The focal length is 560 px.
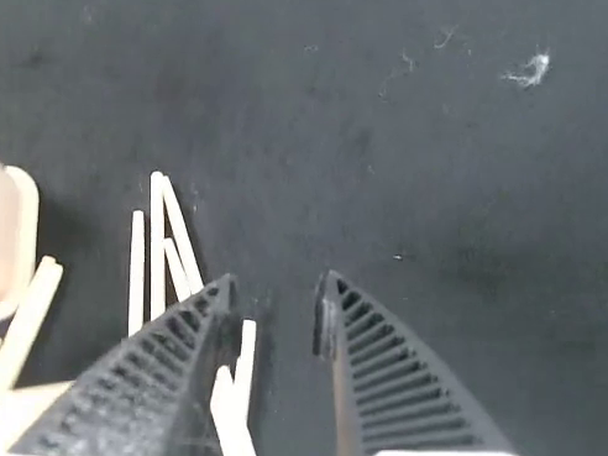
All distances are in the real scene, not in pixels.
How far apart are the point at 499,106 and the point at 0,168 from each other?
0.721 ft

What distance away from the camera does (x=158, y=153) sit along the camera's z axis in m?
0.254

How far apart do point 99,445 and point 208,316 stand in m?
0.041

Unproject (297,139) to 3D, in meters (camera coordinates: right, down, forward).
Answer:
(-0.003, -0.041, 0.256)

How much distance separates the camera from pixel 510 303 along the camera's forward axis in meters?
0.235

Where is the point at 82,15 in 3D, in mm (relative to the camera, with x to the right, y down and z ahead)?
(-112, -107, 276)

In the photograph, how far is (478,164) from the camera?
25.2cm

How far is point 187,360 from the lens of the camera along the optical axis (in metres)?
0.106

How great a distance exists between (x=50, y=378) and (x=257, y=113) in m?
0.145

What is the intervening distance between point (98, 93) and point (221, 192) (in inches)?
3.15

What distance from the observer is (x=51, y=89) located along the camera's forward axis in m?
0.264

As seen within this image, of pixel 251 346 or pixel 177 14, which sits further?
pixel 177 14

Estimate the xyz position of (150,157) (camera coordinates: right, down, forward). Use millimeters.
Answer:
(-71, -32, 253)

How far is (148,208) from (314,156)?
78 millimetres

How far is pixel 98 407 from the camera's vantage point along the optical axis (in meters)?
0.091

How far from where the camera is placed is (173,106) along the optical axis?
26.1cm

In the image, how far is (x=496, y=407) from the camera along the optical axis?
223 mm

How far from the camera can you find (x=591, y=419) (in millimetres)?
222

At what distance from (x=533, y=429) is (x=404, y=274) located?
7.4cm
